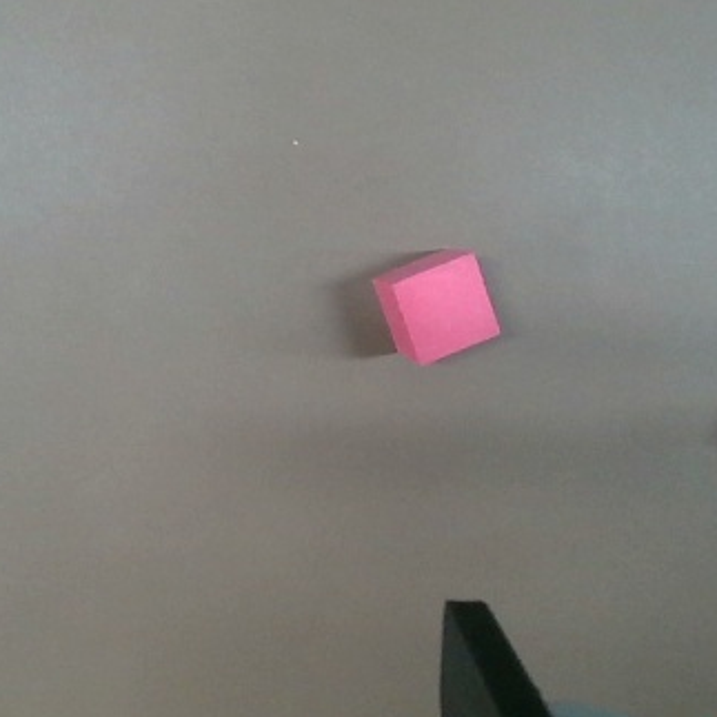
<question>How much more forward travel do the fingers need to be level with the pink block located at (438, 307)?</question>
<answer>Along the gripper's pointing direction, the pink block located at (438, 307) lies ahead of the fingertips by 0.414 m.</answer>
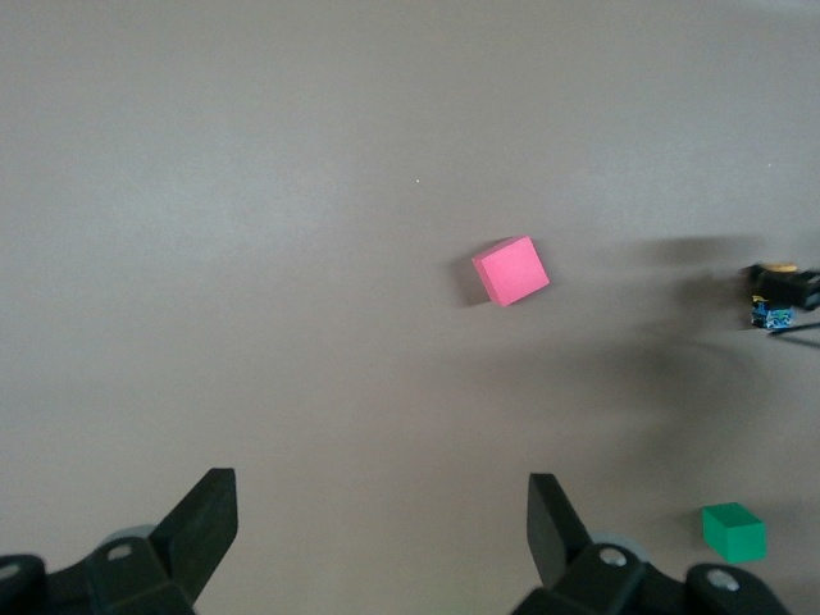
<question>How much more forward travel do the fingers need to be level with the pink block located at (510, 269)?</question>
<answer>Along the gripper's pointing direction, the pink block located at (510, 269) lies ahead of the fingertips by 0.392 m.</answer>
